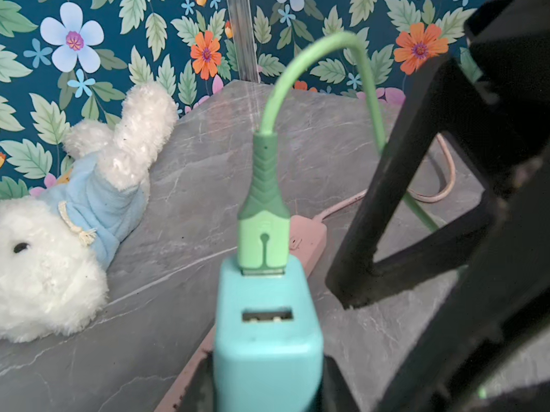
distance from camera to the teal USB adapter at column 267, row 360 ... 73 mm
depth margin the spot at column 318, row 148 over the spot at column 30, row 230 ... 219 mm
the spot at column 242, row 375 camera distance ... 73 mm
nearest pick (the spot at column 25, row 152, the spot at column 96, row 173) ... the spot at column 96, row 173
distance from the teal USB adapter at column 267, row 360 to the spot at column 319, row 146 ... 484 mm
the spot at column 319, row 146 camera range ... 537 mm
